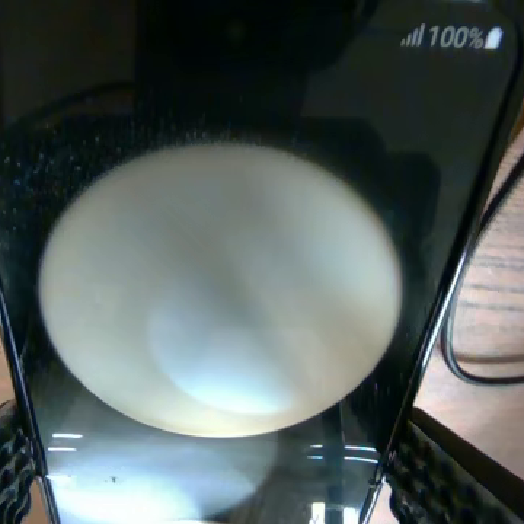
Quick one: lateral offset from the jaws to the phone? Right by 20 millimeters
Work out how far the phone is from the camera's viewpoint. 60 millimeters
